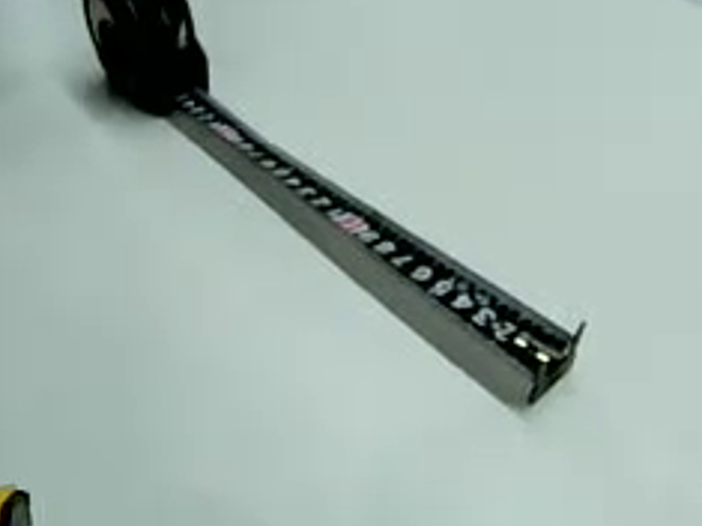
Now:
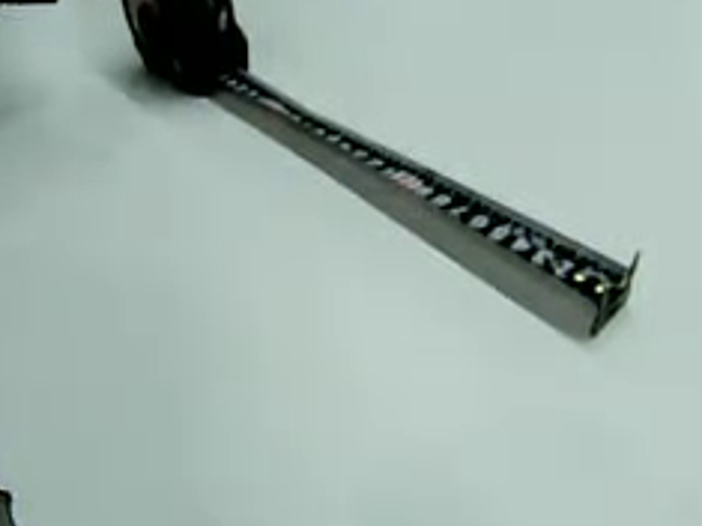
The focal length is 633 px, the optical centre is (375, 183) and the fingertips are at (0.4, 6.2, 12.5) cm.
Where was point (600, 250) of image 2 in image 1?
[544, 314]
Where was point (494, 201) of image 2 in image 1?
[439, 252]
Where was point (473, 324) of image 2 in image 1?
[405, 385]
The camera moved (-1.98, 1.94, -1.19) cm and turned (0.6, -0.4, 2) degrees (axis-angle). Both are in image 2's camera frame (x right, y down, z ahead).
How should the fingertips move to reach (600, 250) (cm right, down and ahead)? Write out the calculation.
Match in image 1: (544, 314)
Lens distortion: small
Corrected for the turn = (544, 314) rotated by (-0.6, 0.4, -2) degrees = (554, 315)
Disparity in y = 315 - 250 = 65 px
Pixels from centre = 315 - 183 = 132 px
Depth = (focal length * move down - pixels from centre * move ahead) / disparity = (633 * 1.94 - 132 * (-1.19)) / 65 = (1228.02 - (-157.08)) / 65 = 1385.1 / 65 = 21.3 cm
Right of the camera: about 8.0 cm
Down from the camera: about 2.4 cm
Offset = (right, down, depth) - fingertips = (8.0, 2.4, 21.3) - (0.4, 6.2, 12.5) = (7.6, -3.8, 8.8) cm
Between the fingers? no
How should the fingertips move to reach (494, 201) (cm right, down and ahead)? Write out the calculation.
Match in image 1: (439, 252)
Lens distortion: small
Corrected for the turn = (439, 252) rotated by (-0.6, 0.4, -2) degrees = (446, 256)
Disparity in y = 256 - 201 = 55 px
Pixels from centre = 256 - 183 = 73 px
Depth = (focal length * move down - pixels from centre * move ahead) / disparity = (633 * 1.94 - 73 * (-1.19)) / 55 = (1228.02 - (-86.87)) / 55 = 1314.89 / 55 = 23.9 cm
Right of the camera = (x - centre x) * depth / focal length = (494 - 375) * 23.9 / 633 = 4.5 cm
Down from the camera = (y - centre y) * depth / focal length = (201 - 183) * 23.9 / 633 = 0.7 cm
Offset = (right, down, depth) - fingertips = (4.5, 0.7, 23.9) - (0.4, 6.2, 12.5) = (4.1, -5.5, 11.4) cm
Between the fingers? no
